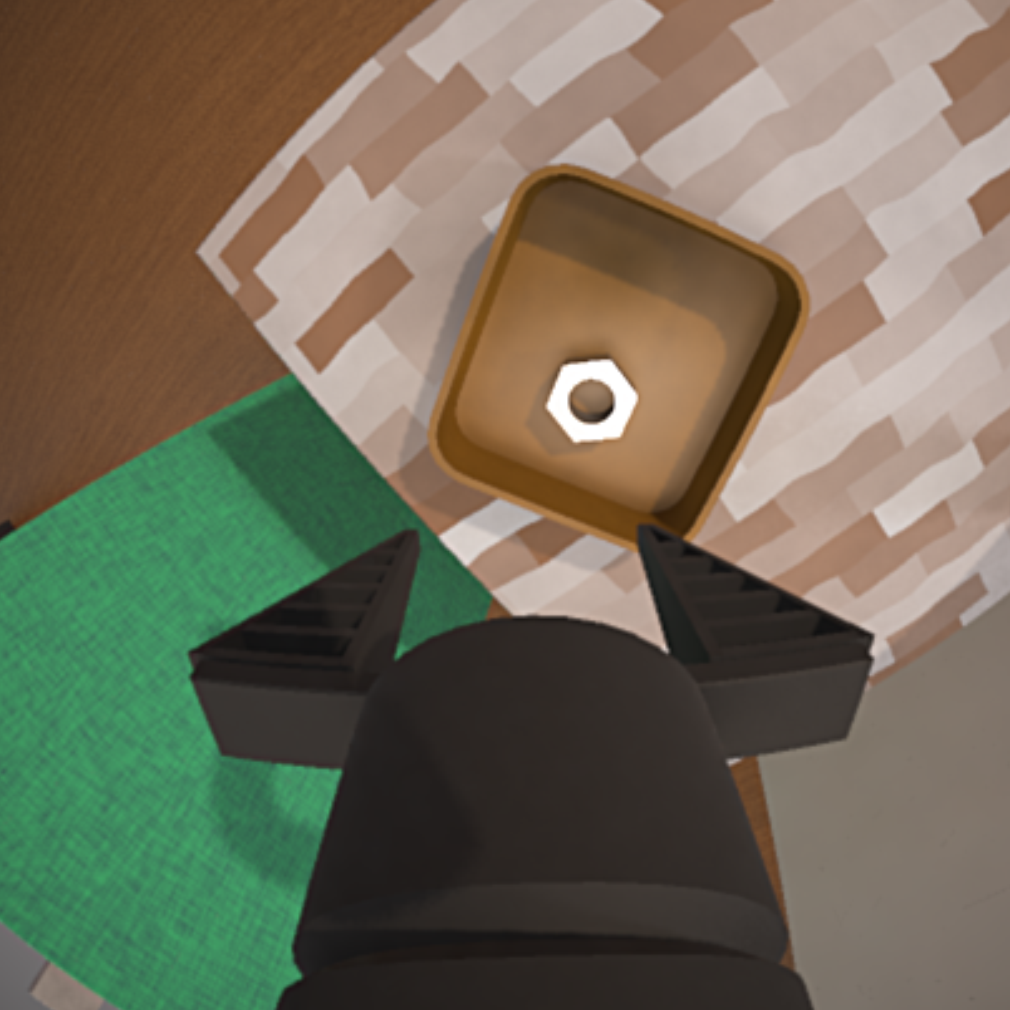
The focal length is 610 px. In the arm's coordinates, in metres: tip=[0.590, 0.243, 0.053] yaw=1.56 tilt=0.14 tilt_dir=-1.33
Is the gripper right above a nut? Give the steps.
Nut: at (586, 420)
Spot straight below the gripper: (565, 396)
Gap right in the image ≈ 0.011 m
Gap up in the image ≈ -0.015 m
Image right, in the arm's axes = (cos(yaw), sin(yaw)) = (cos(1.56), sin(1.56)) = (0.011, 1.000)
Image up, in the arm's axes = (-sin(yaw), cos(yaw)) = (-1.000, 0.011)
Move = gap right * image right + gap up * image up = 0.011 * (0.011, 1.000) + (-0.015) * (-1.000, 0.011) = (0.015, 0.011) m
Target = tip + move = (0.590, 0.243) + (0.015, 0.011) = (0.605, 0.254) m
Distance to move = sqrt(0.015^2 + 0.011^2) = 0.019 m
Lined up (within 0.02 m)? 0.019 < 0.02, so yes
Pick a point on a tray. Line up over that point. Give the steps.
Tray: at (639, 312)
Spot straight below the gripper: (565, 396)
Gap right in the image ≈ 0.037 m
Gap up in the image ≈ 0.038 m
Image right, in the arm's axes = (cos(yaw), sin(yaw)) = (cos(1.56), sin(1.56)) = (0.011, 1.000)
Image up, in the arm's axes = (-sin(yaw), cos(yaw)) = (-1.000, 0.011)
Move = gap right * image right + gap up * image up = 0.037 * (0.011, 1.000) + 0.038 * (-1.000, 0.011) = (-0.038, 0.037) m
Target = tip + move = (0.590, 0.243) + (-0.038, 0.037) = (0.552, 0.280) m
Distance to move = sqrt((-0.038)^2 + 0.037^2) = 0.053 m
Already lined up (within 0.02 m)? 0.053 >= 0.02, so no
